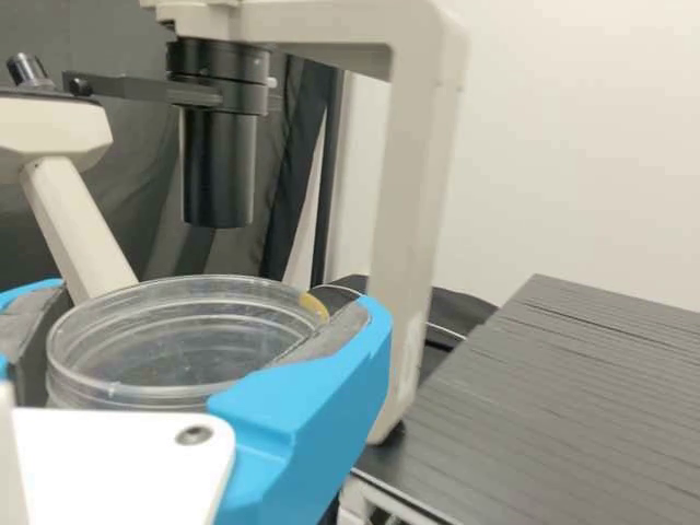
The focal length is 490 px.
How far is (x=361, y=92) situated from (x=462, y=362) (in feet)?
2.939

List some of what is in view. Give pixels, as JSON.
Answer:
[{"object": "clear petri dish", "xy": [181, 345]}]

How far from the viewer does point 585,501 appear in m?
0.261

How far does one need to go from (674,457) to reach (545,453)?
0.286 ft

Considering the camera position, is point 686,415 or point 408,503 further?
point 686,415

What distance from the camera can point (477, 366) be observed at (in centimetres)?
40.2

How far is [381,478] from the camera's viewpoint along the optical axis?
0.261 metres

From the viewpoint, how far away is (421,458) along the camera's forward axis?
11.04 inches

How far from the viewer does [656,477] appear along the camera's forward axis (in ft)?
0.941

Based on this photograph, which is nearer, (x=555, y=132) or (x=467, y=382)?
(x=467, y=382)

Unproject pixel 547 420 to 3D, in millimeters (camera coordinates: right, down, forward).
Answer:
(134, 107, 335)

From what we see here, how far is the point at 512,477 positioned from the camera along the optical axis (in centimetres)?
27.3

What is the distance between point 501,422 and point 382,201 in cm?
18.1

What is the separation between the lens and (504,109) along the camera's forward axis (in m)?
1.001

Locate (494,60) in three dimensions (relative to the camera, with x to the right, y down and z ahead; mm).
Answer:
(291, -403, 993)

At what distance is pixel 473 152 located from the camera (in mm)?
1046

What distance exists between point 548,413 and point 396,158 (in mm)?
223

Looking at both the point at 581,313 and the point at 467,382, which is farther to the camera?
the point at 581,313
